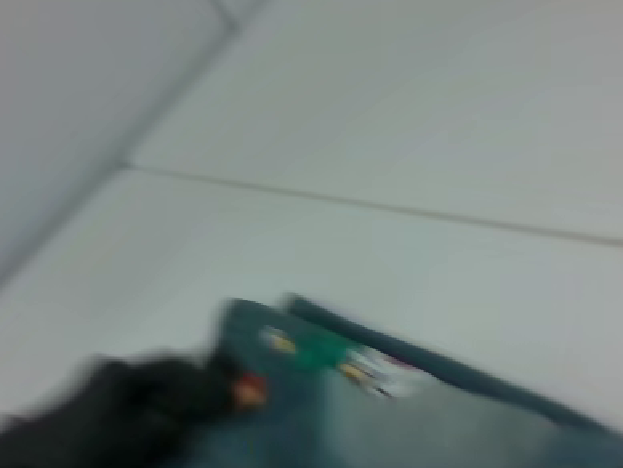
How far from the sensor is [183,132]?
0.924m

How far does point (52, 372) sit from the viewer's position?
73.9cm

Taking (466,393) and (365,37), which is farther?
(365,37)

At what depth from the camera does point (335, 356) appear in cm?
56.2

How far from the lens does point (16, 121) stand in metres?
0.872

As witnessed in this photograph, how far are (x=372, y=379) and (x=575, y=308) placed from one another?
0.113 m

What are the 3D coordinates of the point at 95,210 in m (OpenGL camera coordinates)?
(-0.204, 0.022, -0.905)

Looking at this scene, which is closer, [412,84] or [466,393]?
[466,393]

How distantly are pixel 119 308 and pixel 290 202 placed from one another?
160 mm

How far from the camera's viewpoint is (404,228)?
2.085 feet

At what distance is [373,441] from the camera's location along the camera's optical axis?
0.499 m

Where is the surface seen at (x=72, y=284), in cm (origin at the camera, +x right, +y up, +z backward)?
(-20.5, -4.3, -82.4)

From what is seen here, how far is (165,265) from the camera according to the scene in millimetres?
765

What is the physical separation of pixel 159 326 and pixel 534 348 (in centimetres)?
30.3

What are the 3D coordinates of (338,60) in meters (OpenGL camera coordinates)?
(0.024, 0.152, -0.855)

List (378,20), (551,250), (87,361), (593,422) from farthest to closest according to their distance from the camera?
(378,20), (87,361), (551,250), (593,422)

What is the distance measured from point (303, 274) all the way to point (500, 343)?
176 mm

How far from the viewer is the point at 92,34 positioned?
0.898 metres

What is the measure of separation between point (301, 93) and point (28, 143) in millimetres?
258

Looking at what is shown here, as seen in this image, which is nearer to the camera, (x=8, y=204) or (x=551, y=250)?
(x=551, y=250)

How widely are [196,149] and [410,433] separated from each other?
1.496 feet

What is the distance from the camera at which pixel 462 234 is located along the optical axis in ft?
1.968

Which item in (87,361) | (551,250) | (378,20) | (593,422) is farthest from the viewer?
(378,20)
